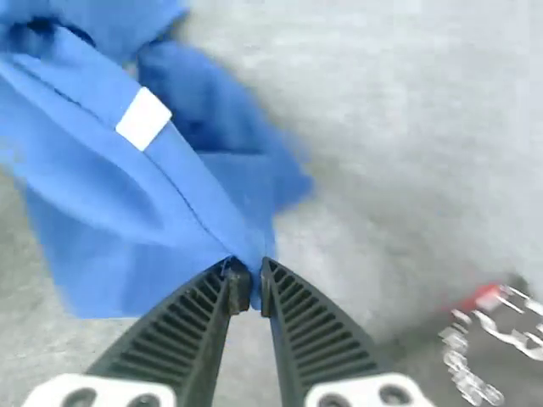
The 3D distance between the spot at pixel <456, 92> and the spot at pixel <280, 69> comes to 14.6 cm.
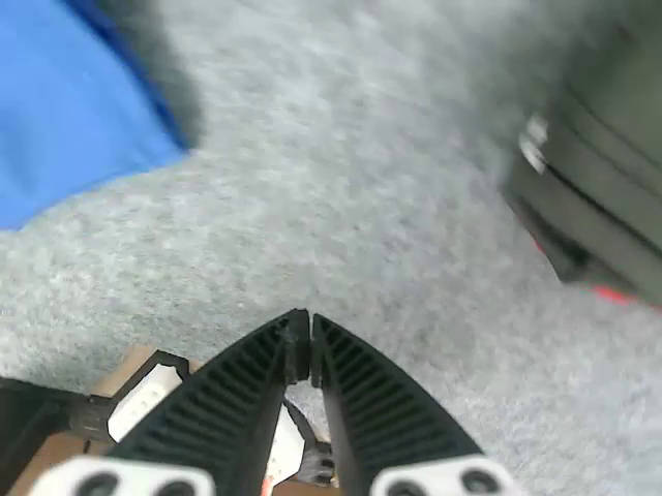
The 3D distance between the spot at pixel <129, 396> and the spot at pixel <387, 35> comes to 22.1 cm.
